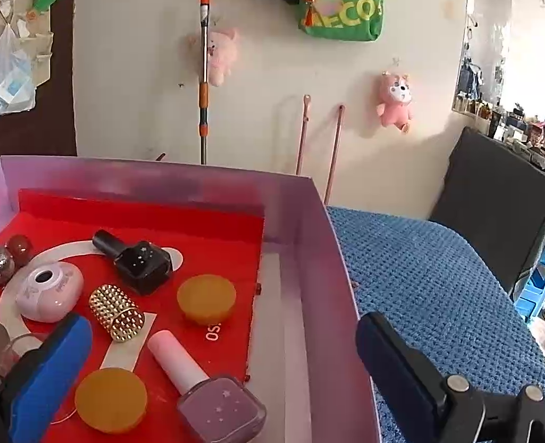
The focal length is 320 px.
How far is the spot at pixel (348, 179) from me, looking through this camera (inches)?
around 55.9 in
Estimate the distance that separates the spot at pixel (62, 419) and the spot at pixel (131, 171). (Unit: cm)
around 20.0 cm
